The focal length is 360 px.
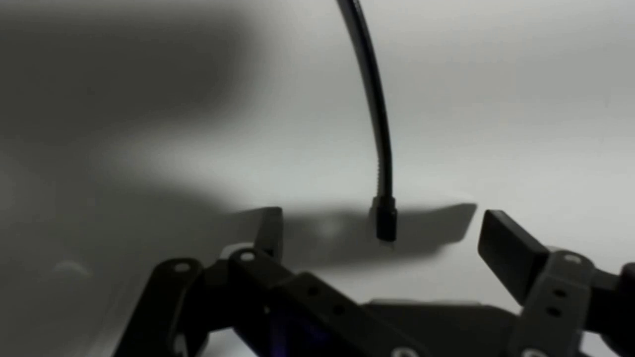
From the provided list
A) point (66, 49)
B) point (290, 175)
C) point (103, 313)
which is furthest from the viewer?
point (103, 313)

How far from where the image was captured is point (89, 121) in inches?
5.07

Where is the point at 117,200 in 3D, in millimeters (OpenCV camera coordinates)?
(-80, 8, 145)

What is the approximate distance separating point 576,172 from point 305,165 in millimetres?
122

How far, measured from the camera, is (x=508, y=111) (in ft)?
0.478

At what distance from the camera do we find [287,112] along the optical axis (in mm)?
135

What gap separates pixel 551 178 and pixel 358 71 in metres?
0.104

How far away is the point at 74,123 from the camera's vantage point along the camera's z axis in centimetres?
12.8

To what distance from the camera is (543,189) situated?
0.547ft

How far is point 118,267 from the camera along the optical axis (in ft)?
0.529

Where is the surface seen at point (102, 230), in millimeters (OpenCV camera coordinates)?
(-89, 21, 151)

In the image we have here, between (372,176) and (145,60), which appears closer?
(145,60)

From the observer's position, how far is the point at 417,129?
0.145 meters

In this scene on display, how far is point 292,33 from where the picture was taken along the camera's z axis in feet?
0.401

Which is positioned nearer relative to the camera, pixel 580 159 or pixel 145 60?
pixel 145 60

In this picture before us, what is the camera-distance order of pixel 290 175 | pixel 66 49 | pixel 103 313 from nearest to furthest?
pixel 66 49 → pixel 290 175 → pixel 103 313

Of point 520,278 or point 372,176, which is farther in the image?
point 372,176

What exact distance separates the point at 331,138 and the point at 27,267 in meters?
0.140

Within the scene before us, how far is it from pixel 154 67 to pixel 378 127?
83mm

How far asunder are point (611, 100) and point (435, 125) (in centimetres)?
7.4

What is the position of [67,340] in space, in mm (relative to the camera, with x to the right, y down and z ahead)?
(-124, 79, 179)

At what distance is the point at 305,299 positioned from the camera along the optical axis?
8.7 centimetres

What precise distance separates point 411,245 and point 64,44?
157 millimetres
